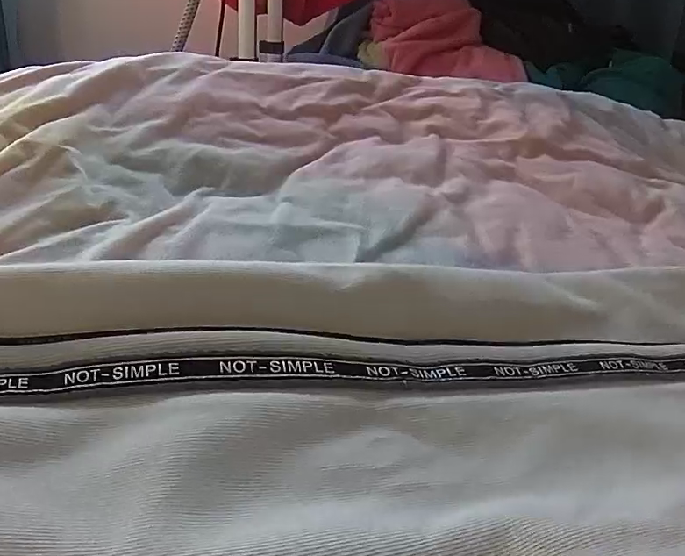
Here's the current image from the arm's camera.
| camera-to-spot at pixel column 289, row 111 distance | 51.0 cm. |
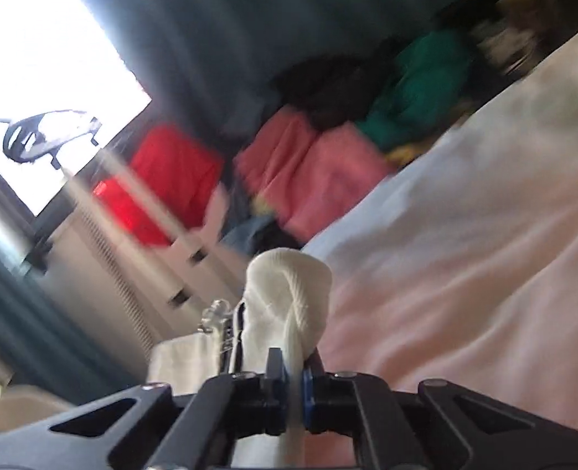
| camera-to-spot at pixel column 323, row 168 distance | 100.3 cm. |
